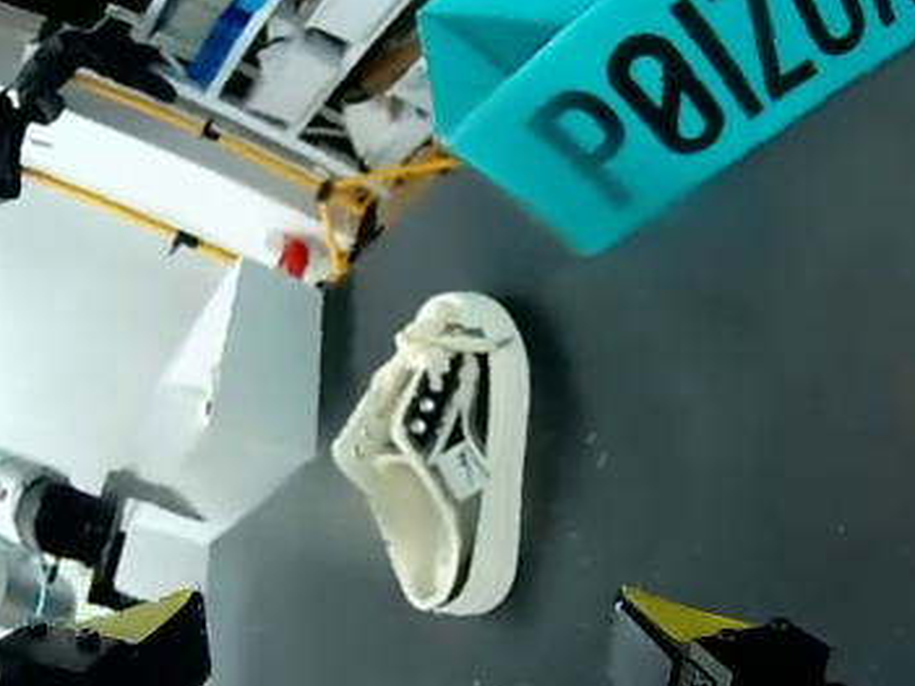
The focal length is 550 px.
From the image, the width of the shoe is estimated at 141 mm.
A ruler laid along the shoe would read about 241 mm.
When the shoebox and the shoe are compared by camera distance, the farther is the shoe.
